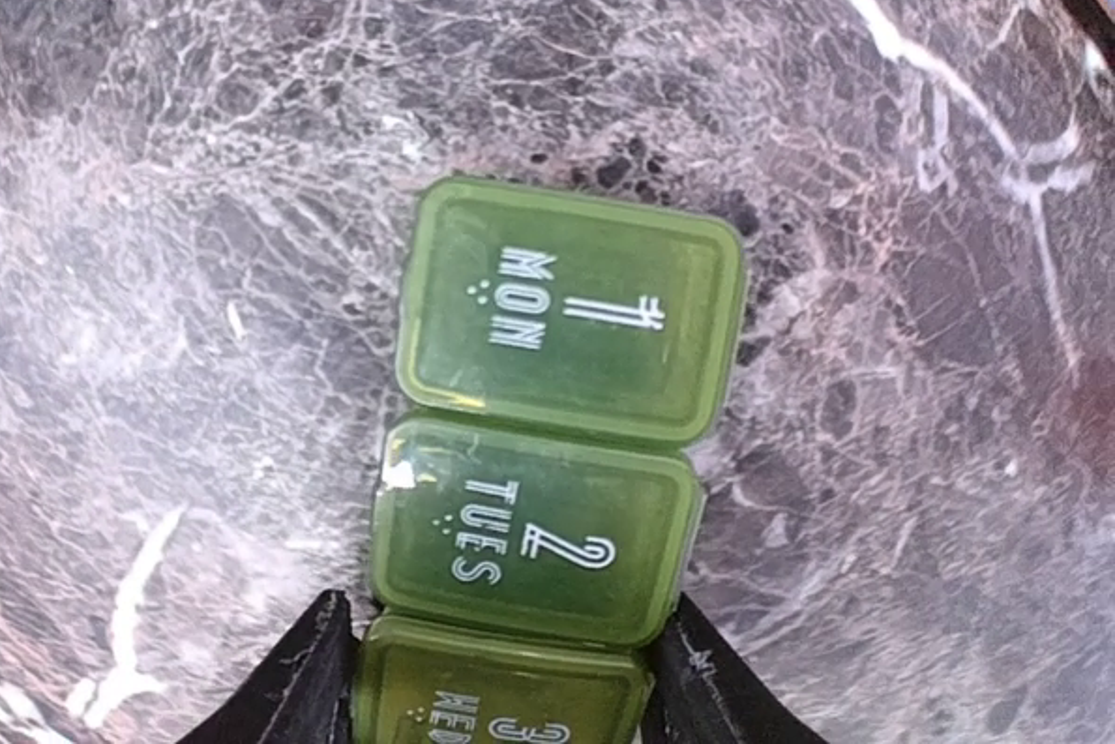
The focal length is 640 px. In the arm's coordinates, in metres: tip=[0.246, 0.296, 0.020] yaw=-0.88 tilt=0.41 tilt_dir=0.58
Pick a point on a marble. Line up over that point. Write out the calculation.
Marble: pixel (201, 60)
Where the gripper would land: (499, 620)
Gap right in the picture: about -0.049 m
Gap up in the picture: about 0.091 m
Picture right, in the arm's axes = (cos(yaw), sin(yaw)) = (cos(-0.88), sin(-0.88)) = (0.637, -0.771)
Picture up, in the arm's axes = (-sin(yaw), cos(yaw)) = (0.771, 0.637)
Move = gap right * picture right + gap up * picture up = -0.049 * (0.637, -0.771) + 0.091 * (0.771, 0.637) = (0.039, 0.096) m
Goal = tip + move = (0.246, 0.296) + (0.039, 0.096) = (0.285, 0.392) m
Distance to move = sqrt(0.039^2 + 0.096^2) = 0.104 m
Lined up before moving (within 0.02 m)? 0.104 >= 0.02, so no
